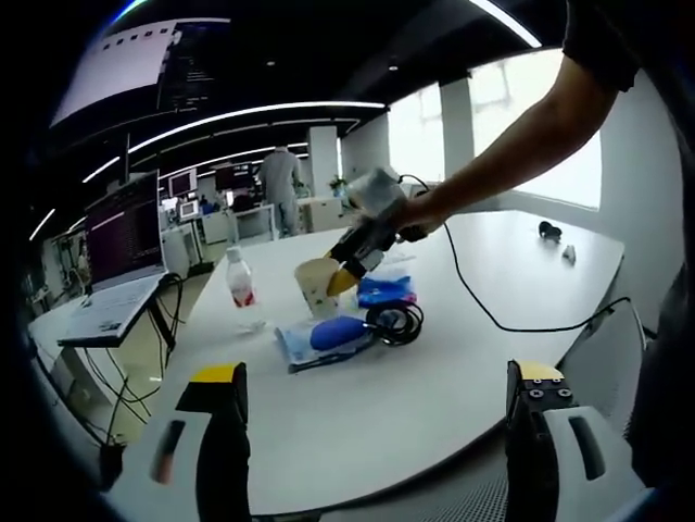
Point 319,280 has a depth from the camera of 33 cm.
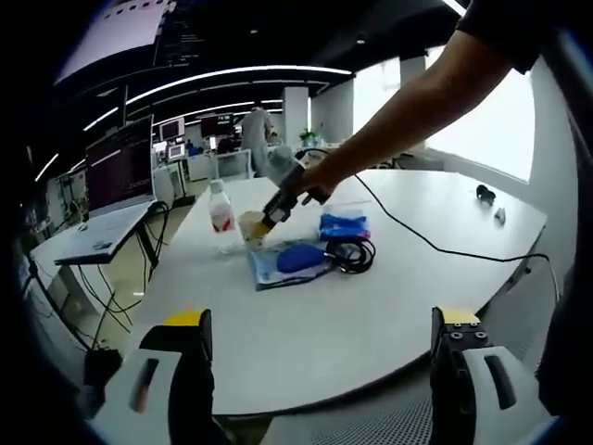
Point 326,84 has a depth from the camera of 472 cm.
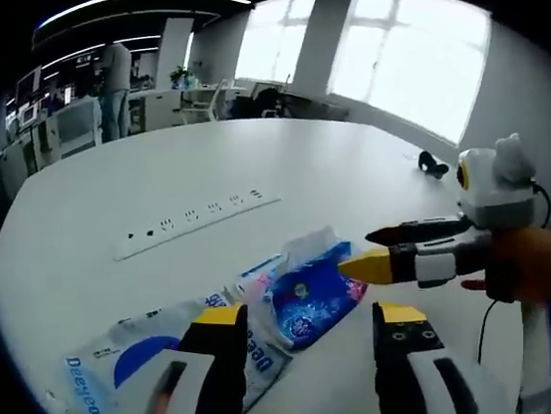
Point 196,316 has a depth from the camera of 17 cm.
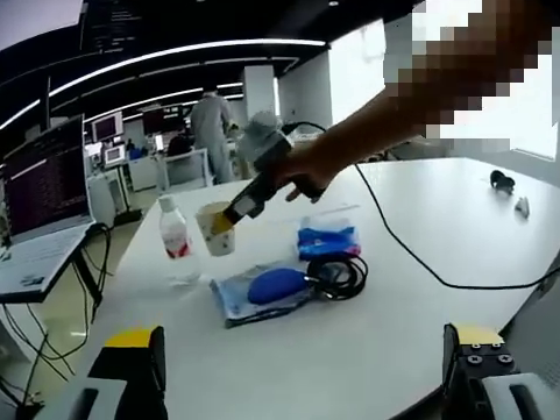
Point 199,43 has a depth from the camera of 330 cm.
